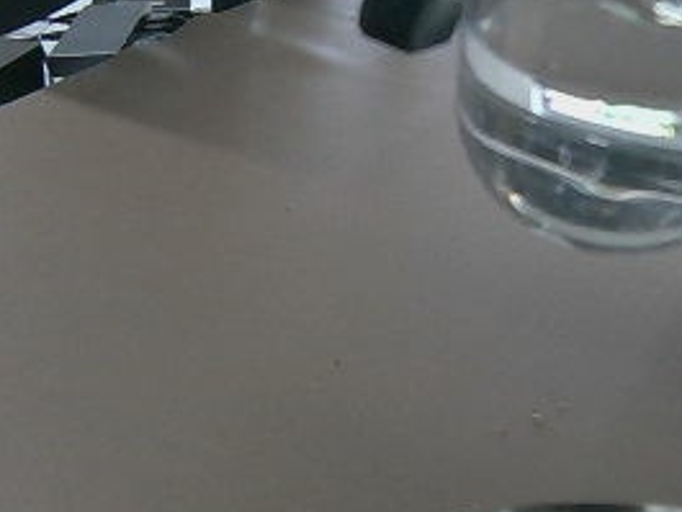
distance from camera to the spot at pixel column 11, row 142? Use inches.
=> 31.8 inches
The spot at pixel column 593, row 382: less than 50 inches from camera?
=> yes
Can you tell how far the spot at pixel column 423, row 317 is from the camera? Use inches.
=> 25.3 inches
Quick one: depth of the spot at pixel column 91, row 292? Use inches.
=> 25.6 inches
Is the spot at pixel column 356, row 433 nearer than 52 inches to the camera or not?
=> yes
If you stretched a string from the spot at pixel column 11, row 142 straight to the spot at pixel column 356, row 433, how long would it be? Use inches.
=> 14.5 inches
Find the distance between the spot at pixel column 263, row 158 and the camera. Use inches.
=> 32.1 inches
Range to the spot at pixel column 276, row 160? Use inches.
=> 32.0 inches
